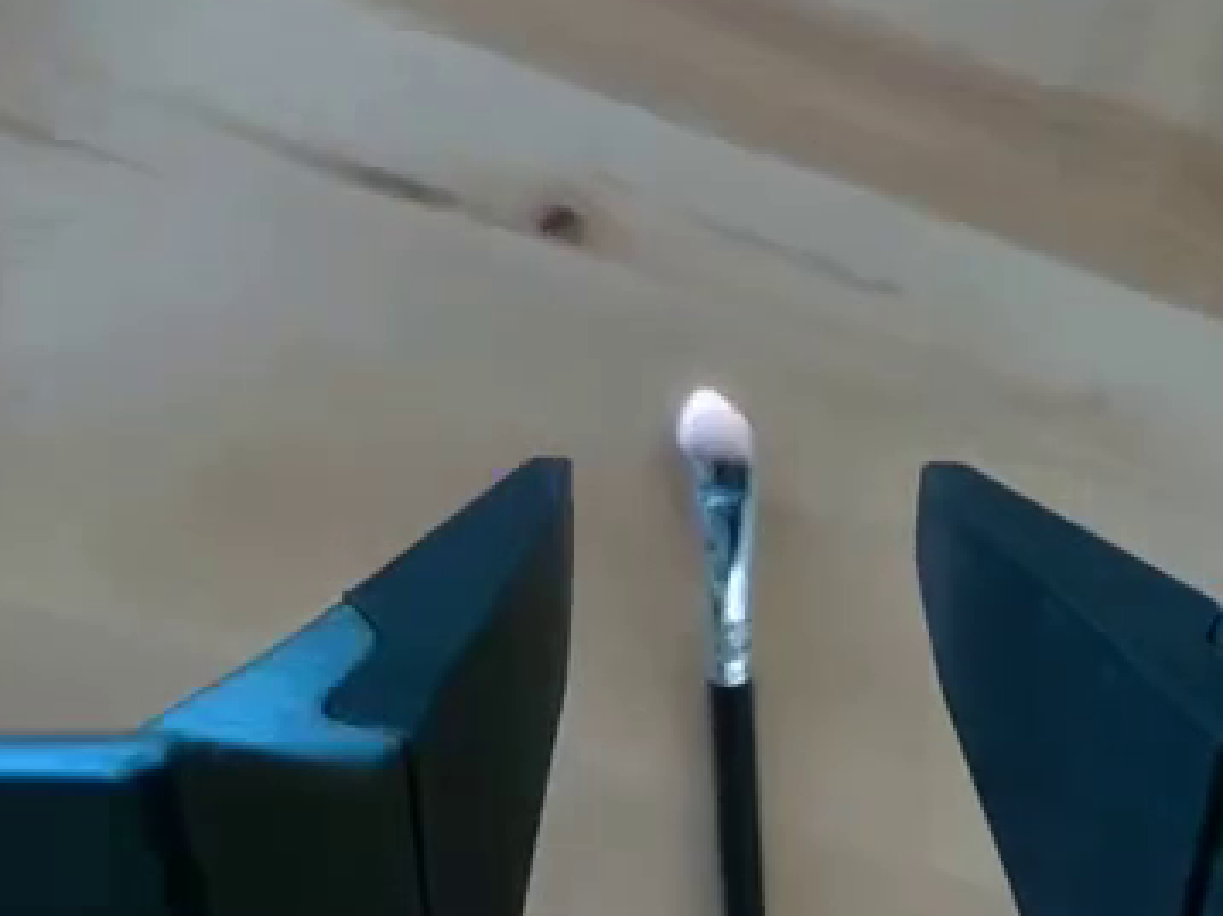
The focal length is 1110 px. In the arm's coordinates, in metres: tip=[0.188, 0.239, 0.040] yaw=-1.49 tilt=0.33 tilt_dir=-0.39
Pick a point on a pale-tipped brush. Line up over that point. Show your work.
Pale-tipped brush: pixel (729, 644)
Spot straight below the gripper: (702, 462)
Gap right in the image ≈ 0.004 m
Gap up in the image ≈ -0.025 m
Image right, in the arm's axes = (cos(yaw), sin(yaw)) = (cos(-1.49), sin(-1.49)) = (0.081, -0.997)
Image up, in the arm's axes = (-sin(yaw), cos(yaw)) = (0.997, 0.081)
Move = gap right × image right + gap up × image up = 0.004 × (0.081, -0.997) + (-0.025) × (0.997, 0.081) = (-0.025, -0.006) m
New position = tip + move = (0.188, 0.239) + (-0.025, -0.006) = (0.163, 0.233) m
Distance to move = √((-0.025)² + (-0.006)²) = 0.026 m
Lined up before the move (within 0.02 m)? 0.026 ≥ 0.02, so no
